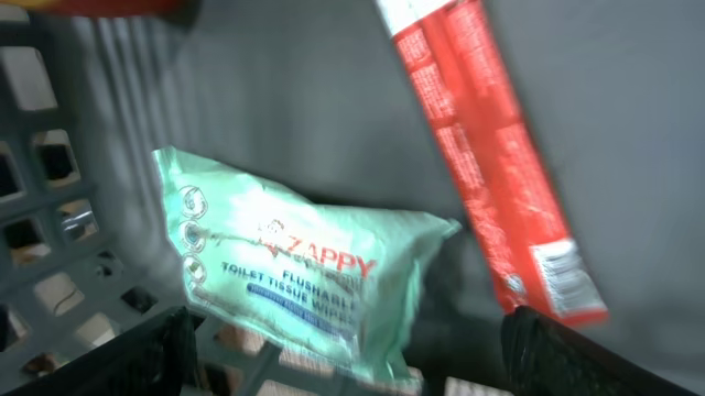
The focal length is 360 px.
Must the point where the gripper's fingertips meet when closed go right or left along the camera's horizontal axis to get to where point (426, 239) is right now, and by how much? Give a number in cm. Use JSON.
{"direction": "right", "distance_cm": 2.5}

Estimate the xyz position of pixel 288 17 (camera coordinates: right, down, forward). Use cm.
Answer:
(-2.4, -6.7, 13.1)

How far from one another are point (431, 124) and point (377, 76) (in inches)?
1.11

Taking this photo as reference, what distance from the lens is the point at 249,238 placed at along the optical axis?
5.28 inches

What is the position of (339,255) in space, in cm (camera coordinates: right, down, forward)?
(-0.5, 1.9, 12.1)

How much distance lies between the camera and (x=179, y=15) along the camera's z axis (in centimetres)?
14.5

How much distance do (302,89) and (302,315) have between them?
0.086 meters

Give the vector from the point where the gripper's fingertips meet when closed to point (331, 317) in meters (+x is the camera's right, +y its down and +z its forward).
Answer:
(-0.007, 0.008, 0.030)

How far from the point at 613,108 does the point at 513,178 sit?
3.6cm

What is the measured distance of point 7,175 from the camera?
0.495 ft

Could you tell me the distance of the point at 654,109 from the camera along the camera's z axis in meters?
0.105

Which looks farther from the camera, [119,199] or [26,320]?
[119,199]

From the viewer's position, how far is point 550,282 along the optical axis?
12.1cm

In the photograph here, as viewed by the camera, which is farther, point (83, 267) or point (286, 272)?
point (83, 267)

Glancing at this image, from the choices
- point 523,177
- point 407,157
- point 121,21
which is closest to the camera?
point 523,177

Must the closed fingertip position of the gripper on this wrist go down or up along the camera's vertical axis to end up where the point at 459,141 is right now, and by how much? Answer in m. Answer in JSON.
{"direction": "up", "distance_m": 0.052}

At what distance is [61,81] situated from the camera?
163 millimetres

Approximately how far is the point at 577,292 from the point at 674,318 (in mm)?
35

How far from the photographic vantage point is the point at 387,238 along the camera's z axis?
11.8cm

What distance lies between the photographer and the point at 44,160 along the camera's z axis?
16.2 cm

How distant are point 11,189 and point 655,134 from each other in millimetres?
244

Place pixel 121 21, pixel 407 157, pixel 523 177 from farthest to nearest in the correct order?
pixel 121 21 > pixel 407 157 > pixel 523 177

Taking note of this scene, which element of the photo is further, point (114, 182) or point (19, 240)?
point (114, 182)

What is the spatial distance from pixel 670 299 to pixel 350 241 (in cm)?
11.1

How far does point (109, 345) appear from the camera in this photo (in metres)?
0.070

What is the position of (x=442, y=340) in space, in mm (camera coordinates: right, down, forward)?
(38, 62, 155)

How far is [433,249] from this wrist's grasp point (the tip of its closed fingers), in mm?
43
